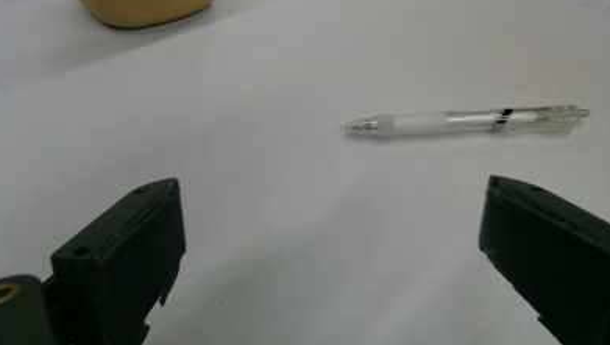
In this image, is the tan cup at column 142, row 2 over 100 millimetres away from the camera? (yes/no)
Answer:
Yes
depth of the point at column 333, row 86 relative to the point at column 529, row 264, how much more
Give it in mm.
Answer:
123 millimetres
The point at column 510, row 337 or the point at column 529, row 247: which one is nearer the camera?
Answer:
The point at column 529, row 247
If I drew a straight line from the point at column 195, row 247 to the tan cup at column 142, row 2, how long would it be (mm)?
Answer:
148 millimetres
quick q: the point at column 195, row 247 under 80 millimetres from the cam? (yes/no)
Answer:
No
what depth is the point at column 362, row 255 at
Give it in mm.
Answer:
142 millimetres
